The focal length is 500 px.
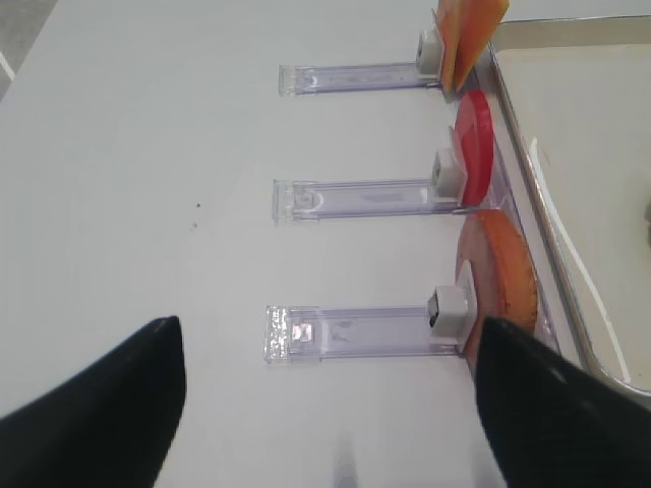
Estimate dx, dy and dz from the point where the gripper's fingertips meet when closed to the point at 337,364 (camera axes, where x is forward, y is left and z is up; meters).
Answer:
(0.201, -0.006, -0.064)

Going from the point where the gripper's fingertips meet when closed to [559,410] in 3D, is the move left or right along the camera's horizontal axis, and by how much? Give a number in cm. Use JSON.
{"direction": "right", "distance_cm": 3.8}

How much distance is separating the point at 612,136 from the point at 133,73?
45.0cm

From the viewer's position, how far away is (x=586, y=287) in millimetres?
345

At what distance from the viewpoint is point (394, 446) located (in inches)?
11.50

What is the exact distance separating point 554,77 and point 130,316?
0.421 metres

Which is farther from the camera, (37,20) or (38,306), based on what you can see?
(37,20)

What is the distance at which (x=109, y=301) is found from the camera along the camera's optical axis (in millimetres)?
356

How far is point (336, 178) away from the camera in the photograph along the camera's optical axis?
0.413m

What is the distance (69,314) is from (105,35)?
339 mm

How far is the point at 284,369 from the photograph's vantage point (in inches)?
12.66

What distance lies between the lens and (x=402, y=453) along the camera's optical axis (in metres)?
0.290

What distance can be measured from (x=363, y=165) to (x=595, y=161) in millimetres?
188

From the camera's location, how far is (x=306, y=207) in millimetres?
397

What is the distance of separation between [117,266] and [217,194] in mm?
93

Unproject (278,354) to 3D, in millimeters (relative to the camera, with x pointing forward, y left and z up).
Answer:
(328, 32, -87)

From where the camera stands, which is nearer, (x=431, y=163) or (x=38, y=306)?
(x=38, y=306)

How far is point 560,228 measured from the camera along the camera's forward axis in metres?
0.374

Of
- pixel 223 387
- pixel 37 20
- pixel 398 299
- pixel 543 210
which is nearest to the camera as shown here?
pixel 223 387

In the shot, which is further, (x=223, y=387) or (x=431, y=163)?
(x=431, y=163)

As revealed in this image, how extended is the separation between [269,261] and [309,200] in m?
0.063

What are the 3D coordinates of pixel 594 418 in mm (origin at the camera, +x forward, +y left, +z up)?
(75, -40, -29)

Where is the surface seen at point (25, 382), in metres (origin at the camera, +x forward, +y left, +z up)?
(0.325, 0.194, -0.104)

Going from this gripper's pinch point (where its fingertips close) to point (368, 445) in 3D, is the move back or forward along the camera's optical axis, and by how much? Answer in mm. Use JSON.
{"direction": "forward", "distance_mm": 172}

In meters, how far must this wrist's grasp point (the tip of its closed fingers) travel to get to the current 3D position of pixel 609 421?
0.062

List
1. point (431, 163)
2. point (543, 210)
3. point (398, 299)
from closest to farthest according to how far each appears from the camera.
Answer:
point (398, 299)
point (543, 210)
point (431, 163)

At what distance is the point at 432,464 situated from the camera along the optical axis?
286 millimetres
